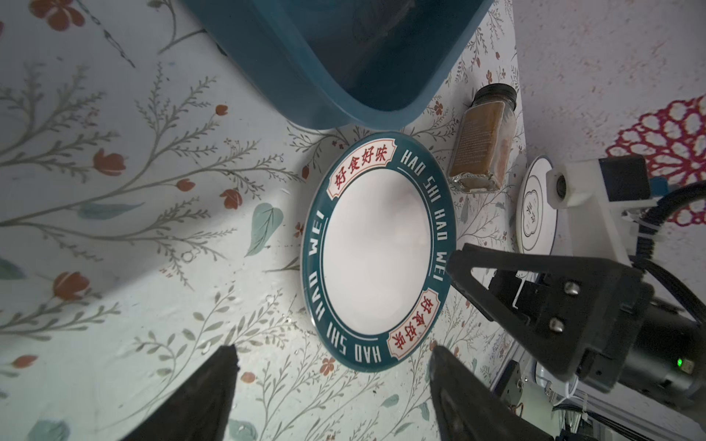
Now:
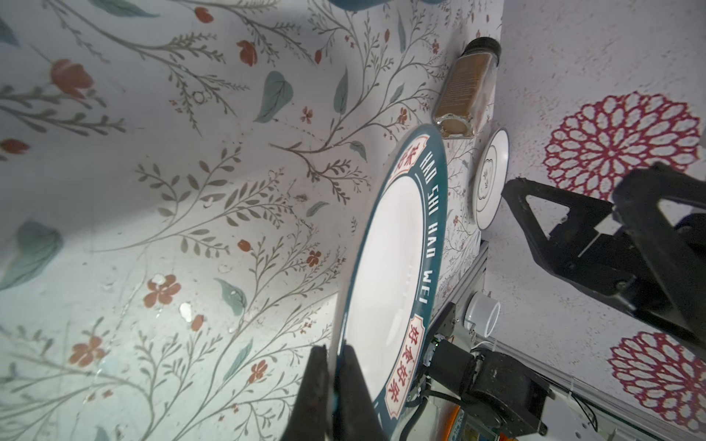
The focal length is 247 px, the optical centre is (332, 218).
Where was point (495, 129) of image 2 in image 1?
[532, 156]
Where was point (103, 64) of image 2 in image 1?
[96, 263]
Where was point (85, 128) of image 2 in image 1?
[84, 323]
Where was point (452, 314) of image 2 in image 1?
[516, 374]
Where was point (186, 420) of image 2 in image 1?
out of view
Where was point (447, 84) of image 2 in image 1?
[459, 138]
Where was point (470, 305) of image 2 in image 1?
[538, 358]
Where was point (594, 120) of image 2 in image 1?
[660, 130]
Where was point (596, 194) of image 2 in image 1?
[687, 215]
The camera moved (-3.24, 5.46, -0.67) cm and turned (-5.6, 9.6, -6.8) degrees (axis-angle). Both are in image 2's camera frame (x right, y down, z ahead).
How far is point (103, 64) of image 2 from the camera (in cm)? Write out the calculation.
In image 1: (96, 263)
Lens distortion: small, but non-square pixels can throw off triangulation
Depth: about 10.1 cm
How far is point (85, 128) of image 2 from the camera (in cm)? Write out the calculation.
In image 1: (84, 323)
Lens distortion: small
With the camera's turn undone = (84, 323) rotated by (5.6, -9.6, 6.8) degrees = (-18, 277)
Shift in y = 277 - 128 = 149 px
Pixels from centre = 277 - 218 = 59 px
Depth = (focal length * move down - pixels from centre * move ahead) / shift = (247 * 5.46 - 59 * (-0.67)) / 149 = (1348.62 - (-39.53)) / 149 = 1388.15 / 149 = 9.3 cm
